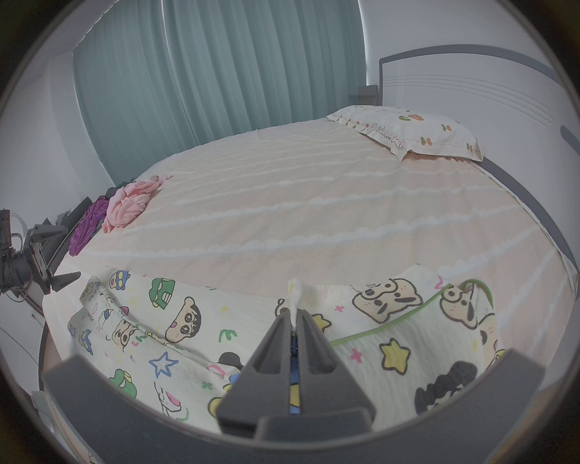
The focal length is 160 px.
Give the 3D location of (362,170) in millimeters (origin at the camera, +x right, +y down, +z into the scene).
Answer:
(151, -129, 294)

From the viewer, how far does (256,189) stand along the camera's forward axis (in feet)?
0.978

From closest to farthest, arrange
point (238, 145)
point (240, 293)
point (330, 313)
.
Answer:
point (330, 313)
point (240, 293)
point (238, 145)

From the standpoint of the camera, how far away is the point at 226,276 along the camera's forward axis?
0.169 meters

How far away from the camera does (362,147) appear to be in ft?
1.300

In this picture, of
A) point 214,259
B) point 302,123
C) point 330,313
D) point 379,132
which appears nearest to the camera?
point 330,313

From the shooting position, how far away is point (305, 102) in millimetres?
1125

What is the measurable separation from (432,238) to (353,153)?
0.306 meters

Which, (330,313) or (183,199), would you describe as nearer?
(330,313)

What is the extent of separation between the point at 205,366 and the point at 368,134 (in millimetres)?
665

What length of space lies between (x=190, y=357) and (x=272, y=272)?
112mm

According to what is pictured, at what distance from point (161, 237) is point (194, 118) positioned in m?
1.549

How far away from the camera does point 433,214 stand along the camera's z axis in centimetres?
18.0

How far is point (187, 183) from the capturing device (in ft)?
1.391

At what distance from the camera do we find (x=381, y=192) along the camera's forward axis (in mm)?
233

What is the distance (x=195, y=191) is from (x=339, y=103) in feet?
5.041

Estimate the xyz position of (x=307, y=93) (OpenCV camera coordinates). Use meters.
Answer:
(0.155, -1.195, 1.070)

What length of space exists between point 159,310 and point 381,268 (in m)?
0.256

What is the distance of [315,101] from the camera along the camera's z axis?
3.718 ft

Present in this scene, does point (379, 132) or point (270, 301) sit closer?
point (270, 301)

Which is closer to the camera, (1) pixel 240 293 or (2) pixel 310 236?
(1) pixel 240 293

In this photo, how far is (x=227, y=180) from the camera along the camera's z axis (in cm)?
36.4

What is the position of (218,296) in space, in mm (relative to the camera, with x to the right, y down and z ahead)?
(-72, 64, 143)
